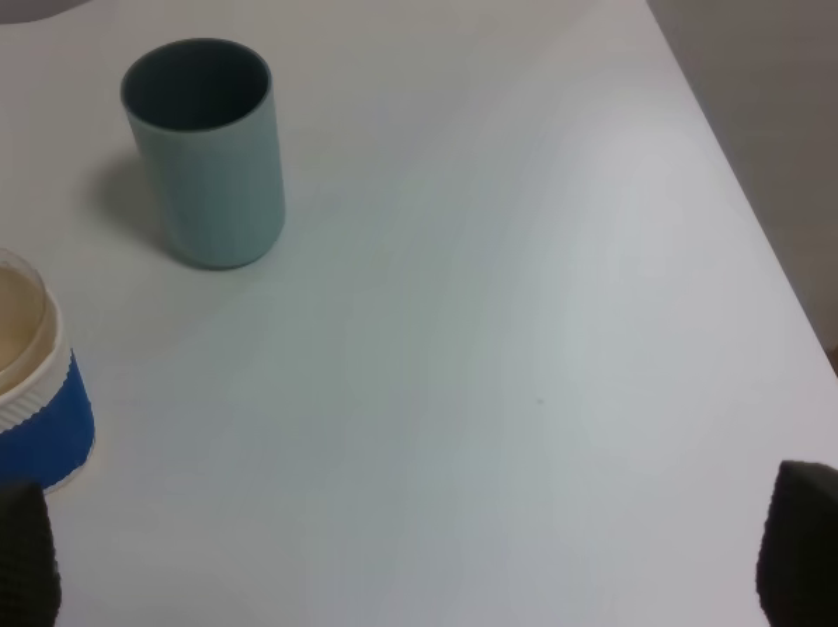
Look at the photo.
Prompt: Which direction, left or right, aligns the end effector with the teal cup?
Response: It's left for the teal cup.

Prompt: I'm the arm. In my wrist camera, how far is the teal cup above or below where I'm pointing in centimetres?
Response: Roughly 0.8 centimetres up.

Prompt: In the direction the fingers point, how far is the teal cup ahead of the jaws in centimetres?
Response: Around 28.3 centimetres forward.

